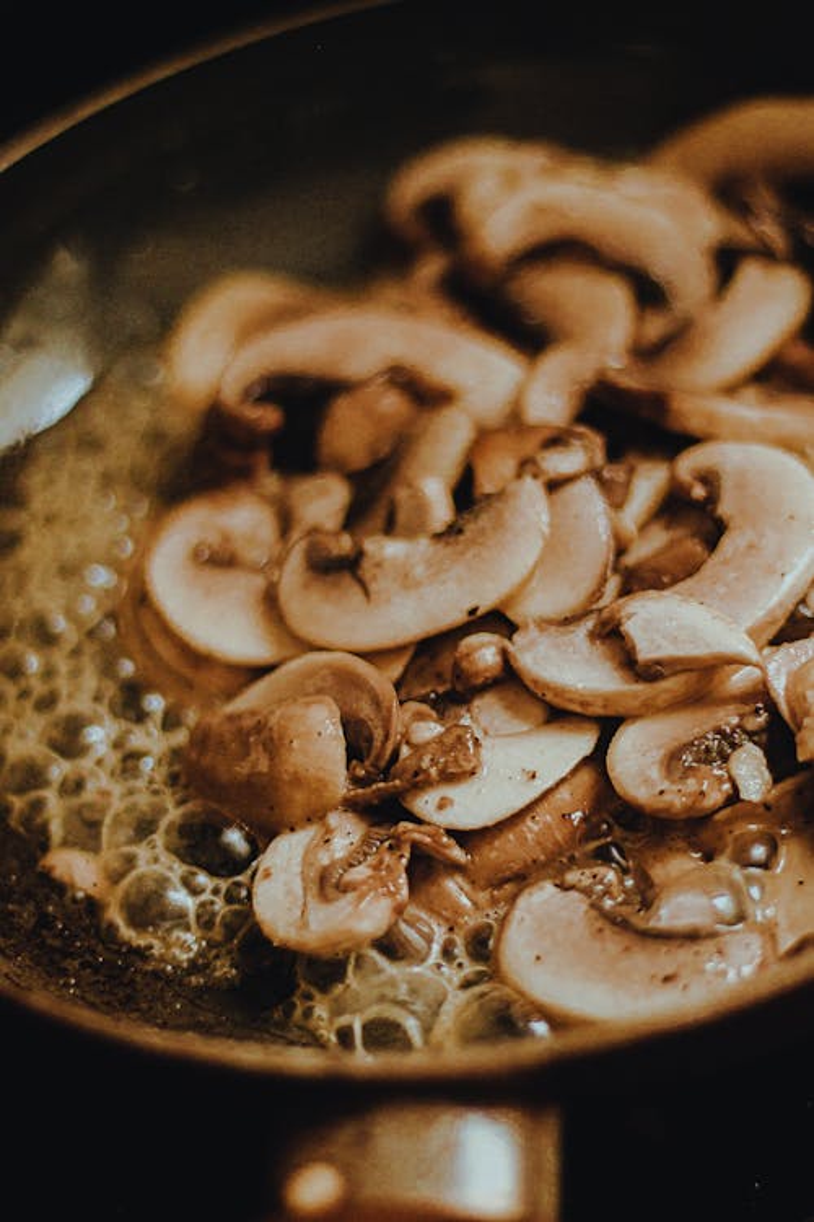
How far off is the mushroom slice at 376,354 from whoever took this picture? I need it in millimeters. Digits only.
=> 289
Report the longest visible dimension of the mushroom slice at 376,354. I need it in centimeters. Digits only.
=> 4.5
